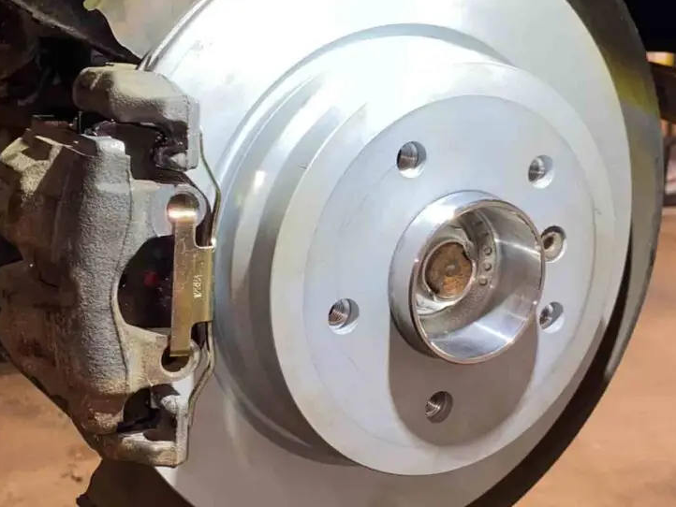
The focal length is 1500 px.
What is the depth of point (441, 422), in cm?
66.9
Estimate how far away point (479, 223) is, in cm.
66.4
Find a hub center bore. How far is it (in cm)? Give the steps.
Position in the image: (466, 278)
Opposite edges: (437, 356), (495, 199)
Apparent span = sqrt((495 - 437)**2 + (356 - 199)**2) = 167 px
True span ~ 7.3 cm
Distance = focal length * true span / apparent span = 1500 * 7.3 / 167 = 65.6 cm
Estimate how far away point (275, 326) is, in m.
0.59
